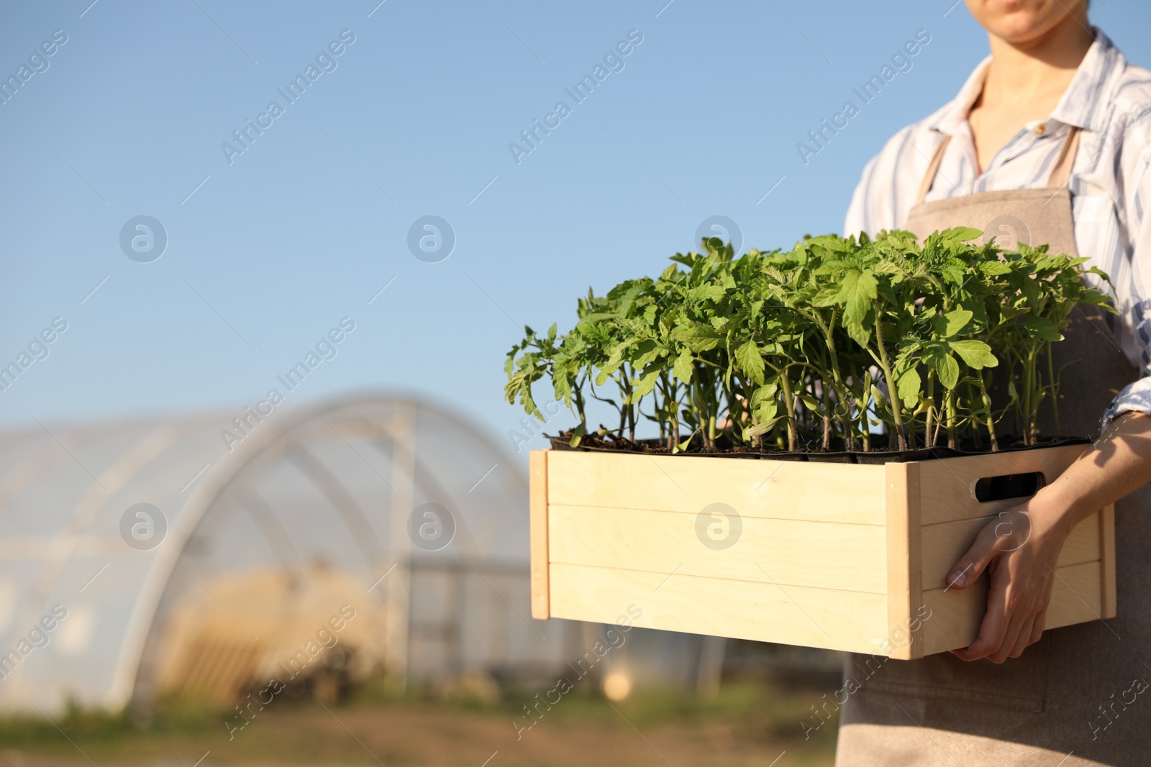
> Tell me the distance from the viewpoint to the wooden slat @ (734, 561). Give it in cm.
119.0 centimetres.
> How much length does the wooden crate have? Give it in cm.
44.7 centimetres.
> For this photo, is the shirt collar or the wooden crate closer to the camera?
The wooden crate.
